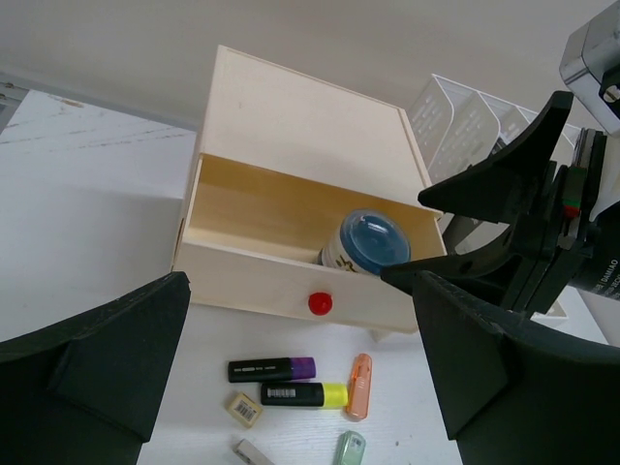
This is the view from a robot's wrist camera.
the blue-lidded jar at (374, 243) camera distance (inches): 12
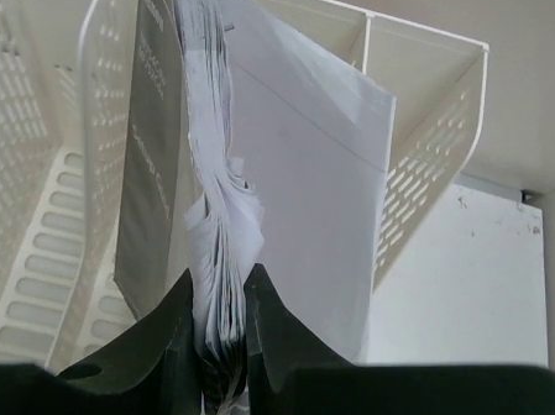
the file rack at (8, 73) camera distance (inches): 14
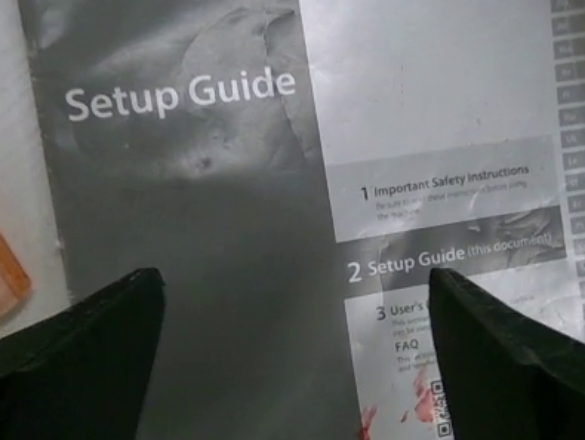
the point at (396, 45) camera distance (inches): 8
